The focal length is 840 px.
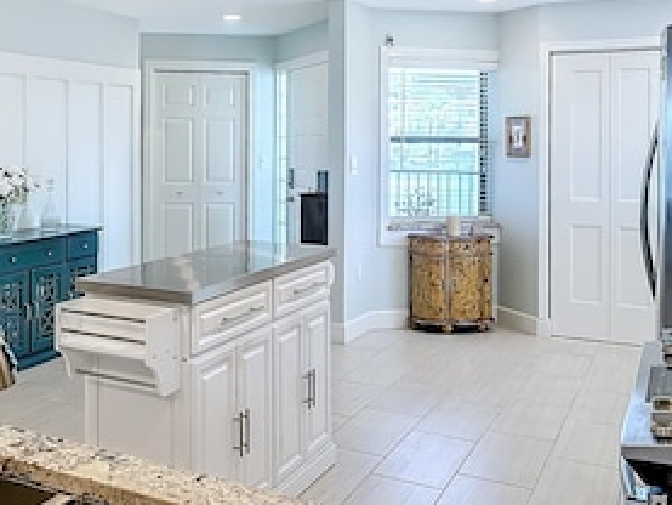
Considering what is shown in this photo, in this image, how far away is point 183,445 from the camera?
283 cm

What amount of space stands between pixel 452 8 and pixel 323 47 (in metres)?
1.14

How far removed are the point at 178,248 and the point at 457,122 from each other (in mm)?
2886

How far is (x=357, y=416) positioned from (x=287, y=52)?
4.13 meters

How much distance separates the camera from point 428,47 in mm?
6505

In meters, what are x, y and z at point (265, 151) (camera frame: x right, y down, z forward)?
(-0.68, -0.96, 7.90)

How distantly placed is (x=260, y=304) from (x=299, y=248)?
1.99 ft

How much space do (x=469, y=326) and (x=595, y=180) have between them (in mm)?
1375

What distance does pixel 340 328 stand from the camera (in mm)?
6071

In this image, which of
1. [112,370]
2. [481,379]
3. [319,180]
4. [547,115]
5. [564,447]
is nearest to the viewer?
[112,370]

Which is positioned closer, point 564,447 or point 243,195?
point 564,447

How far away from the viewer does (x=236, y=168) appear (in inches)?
305

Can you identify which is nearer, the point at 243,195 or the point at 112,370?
the point at 112,370

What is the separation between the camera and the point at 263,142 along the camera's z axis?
7.87 m

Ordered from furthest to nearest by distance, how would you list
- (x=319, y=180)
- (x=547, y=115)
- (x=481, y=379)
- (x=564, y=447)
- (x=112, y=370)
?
(x=319, y=180), (x=547, y=115), (x=481, y=379), (x=564, y=447), (x=112, y=370)

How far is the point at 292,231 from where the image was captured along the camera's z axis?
26.3 ft

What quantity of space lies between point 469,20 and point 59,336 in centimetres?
468

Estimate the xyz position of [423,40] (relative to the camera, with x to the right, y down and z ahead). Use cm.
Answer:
(65, -163, 648)

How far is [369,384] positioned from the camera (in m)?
5.08

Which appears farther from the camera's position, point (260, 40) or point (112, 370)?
point (260, 40)

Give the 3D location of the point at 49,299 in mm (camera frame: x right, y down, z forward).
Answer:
(-1817, 305, 5188)

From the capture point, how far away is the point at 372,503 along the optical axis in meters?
3.46

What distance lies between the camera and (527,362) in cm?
577
